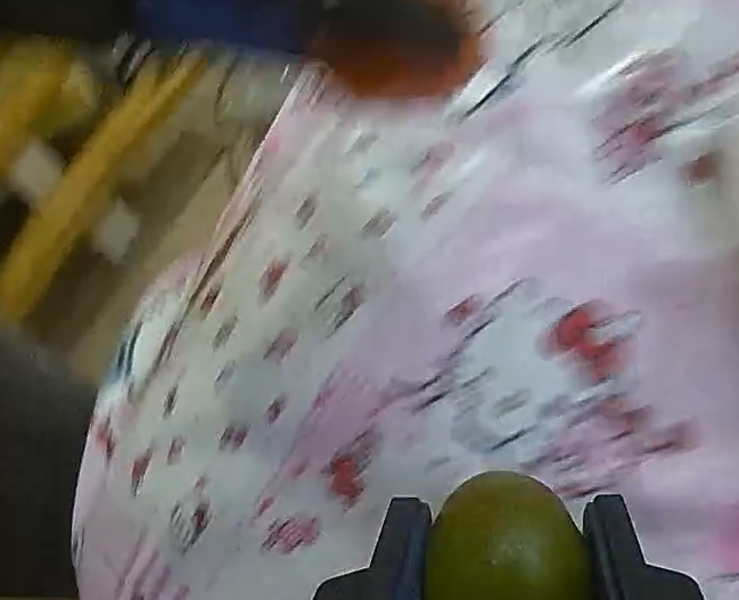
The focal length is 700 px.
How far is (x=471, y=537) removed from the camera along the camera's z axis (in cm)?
10.6

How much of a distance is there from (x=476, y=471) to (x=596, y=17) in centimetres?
17.9

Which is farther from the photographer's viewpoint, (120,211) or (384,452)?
(120,211)

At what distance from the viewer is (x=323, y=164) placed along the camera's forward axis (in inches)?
10.50

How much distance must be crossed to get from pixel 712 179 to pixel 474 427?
0.349 ft

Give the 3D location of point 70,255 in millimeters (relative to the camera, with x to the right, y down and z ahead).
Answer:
(-712, -110, 1555)

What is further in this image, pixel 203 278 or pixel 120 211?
pixel 120 211

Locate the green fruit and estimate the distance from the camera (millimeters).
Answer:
(508, 564), 102 millimeters

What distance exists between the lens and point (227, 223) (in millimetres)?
372

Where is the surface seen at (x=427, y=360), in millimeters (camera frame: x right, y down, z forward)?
(17, 17, 204)

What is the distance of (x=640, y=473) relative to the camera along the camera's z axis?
0.532 ft

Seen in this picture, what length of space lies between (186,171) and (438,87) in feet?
4.567

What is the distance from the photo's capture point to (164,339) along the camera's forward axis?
0.918 feet

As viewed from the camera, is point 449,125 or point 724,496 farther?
point 449,125

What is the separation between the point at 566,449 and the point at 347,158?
0.452 feet

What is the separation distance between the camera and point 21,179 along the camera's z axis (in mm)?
1451

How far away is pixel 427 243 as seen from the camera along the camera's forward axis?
0.741ft

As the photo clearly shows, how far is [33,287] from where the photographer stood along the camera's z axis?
1328 mm
